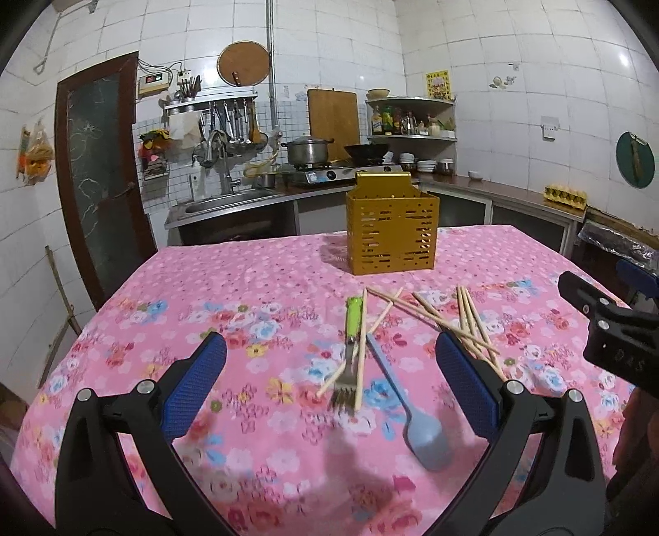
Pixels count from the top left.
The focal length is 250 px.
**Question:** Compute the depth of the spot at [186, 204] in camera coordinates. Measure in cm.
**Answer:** The depth is 131.1 centimeters.

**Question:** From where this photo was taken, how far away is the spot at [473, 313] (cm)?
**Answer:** 31.0 centimeters or so.

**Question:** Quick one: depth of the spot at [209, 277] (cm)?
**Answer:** 44.0 centimeters.

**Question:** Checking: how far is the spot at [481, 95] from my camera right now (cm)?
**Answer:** 137.4 centimeters from the camera.

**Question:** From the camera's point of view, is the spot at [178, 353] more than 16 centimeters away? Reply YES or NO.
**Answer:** YES

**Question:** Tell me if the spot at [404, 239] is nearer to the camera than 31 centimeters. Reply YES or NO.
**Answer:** NO

